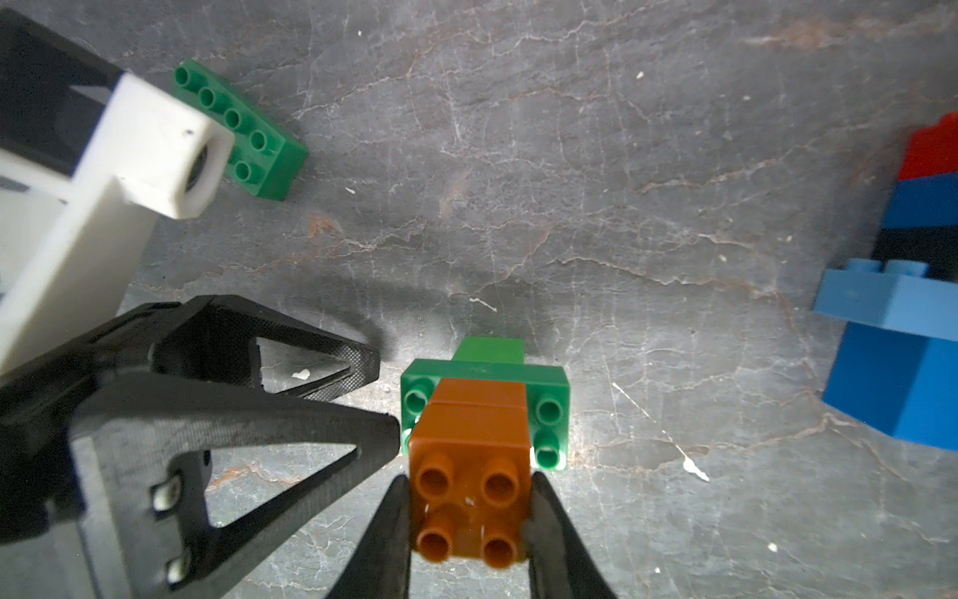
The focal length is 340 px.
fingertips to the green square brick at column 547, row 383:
4cm.
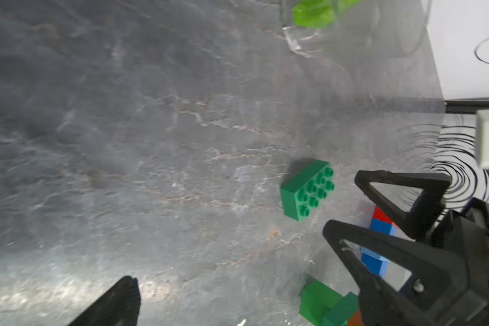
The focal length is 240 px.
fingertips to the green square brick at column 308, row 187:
15cm.
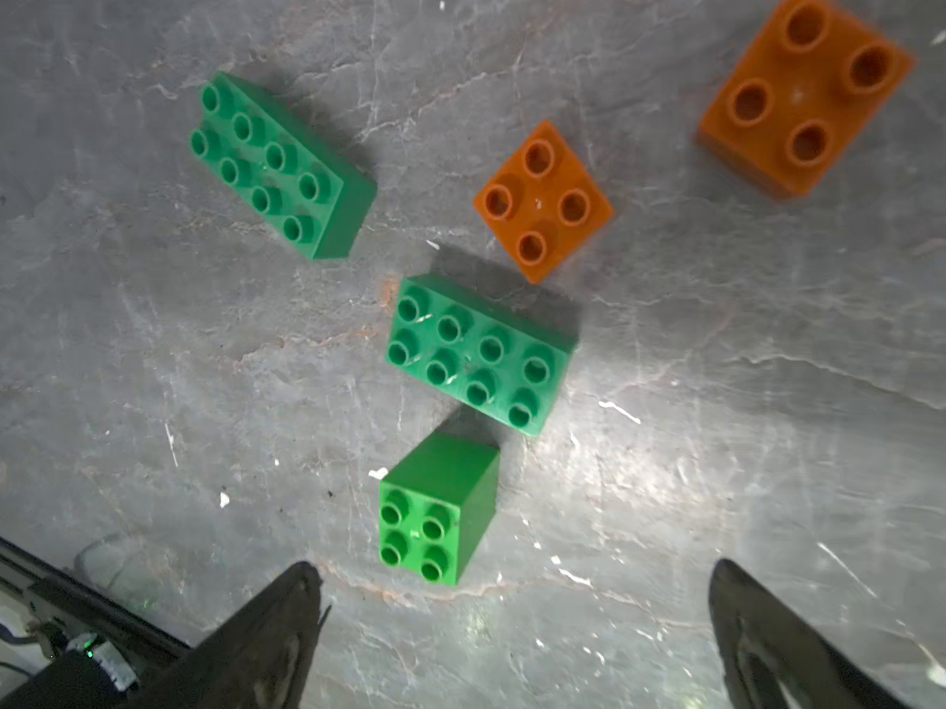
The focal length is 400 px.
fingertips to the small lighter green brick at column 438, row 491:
5cm.
